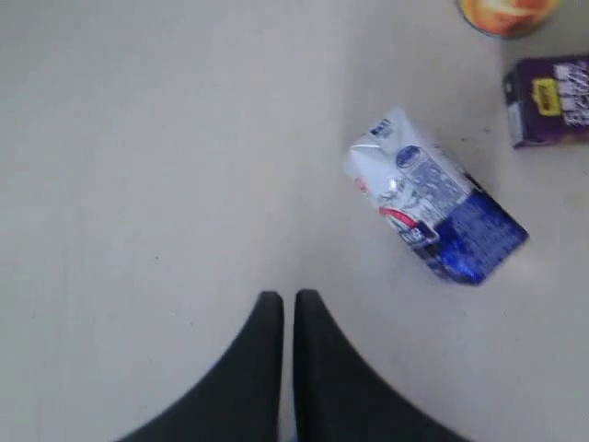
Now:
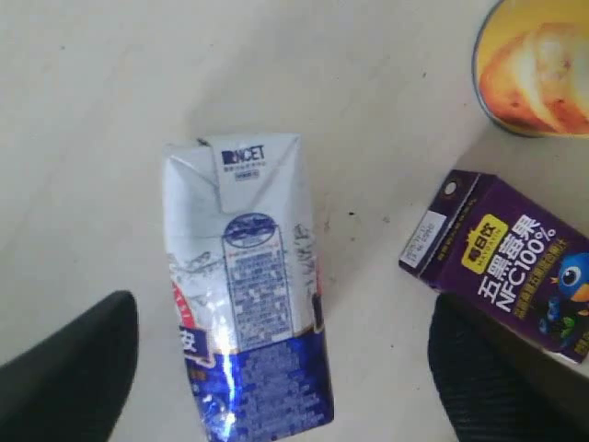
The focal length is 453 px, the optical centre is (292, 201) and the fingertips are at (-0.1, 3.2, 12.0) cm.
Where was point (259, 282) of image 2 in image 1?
[429, 178]
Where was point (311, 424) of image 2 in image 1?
[515, 242]
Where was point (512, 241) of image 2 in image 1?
[564, 85]
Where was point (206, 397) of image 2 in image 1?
[447, 256]
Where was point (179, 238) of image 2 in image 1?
[378, 181]
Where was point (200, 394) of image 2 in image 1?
[442, 260]
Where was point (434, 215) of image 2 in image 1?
[513, 107]
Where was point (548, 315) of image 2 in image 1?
out of view
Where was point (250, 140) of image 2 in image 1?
[379, 118]
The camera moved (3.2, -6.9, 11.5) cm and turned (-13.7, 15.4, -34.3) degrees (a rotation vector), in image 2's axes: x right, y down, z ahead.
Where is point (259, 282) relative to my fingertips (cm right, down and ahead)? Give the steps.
Same point in image 1: (429, 178)
Lens distortion: small
Without the rotation = (429, 178) rotated by (13.7, -15.4, 34.3) degrees = (332, 121)
Disparity in y = 121 - 282 = -161 px
Pixels from centre = 121 - 201 = -80 px
Depth = (focal length × move down - pixels from centre × move ahead) / disparity = (453 × (-6.9) - (-80) × 11.5) / (-161) = (-3125.7 - (-920)) / (-161) = -2205.7 / (-161) = 13.7 cm
Right of the camera = (x - centre x) × depth / focal length = (259 - 292) × 13.7 / 453 = -1.0 cm
Down from the camera = (y - centre y) × depth / focal length = (282 - 201) × 13.7 / 453 = 2.4 cm
From the fingertips = (right, down, depth) - fingertips = (-1.0, 2.4, 13.7) - (-0.1, 3.2, 12.0) = (-0.9, -0.8, 1.7) cm
If I closed now, would that point be between the fingertips? no
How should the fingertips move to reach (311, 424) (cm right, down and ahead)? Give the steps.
Same point in image 1: (515, 242)
Lens distortion: small
Without the rotation = (515, 242) rotated by (13.7, -15.4, 34.3) degrees = (357, 214)
Disparity in y = 214 - 424 = -210 px
Pixels from centre = 214 - 201 = 13 px
Depth = (focal length × move down - pixels from centre × move ahead) / disparity = (453 × (-6.9) - 13 × 11.5) / (-210) = (-3125.7 - 149.5) / (-210) = -3275.2 / (-210) = 15.6 cm
Right of the camera = (x - centre x) × depth / focal length = (311 - 292) × 15.6 / 453 = 0.7 cm
Down from the camera = (y - centre y) × depth / focal length = (424 - 201) × 15.6 / 453 = 7.7 cm
From the fingertips = (right, down, depth) - fingertips = (0.7, 7.7, 15.6) - (-0.1, 3.2, 12.0) = (0.8, 4.5, 3.6) cm
If I closed now, would that point be between the fingertips? no
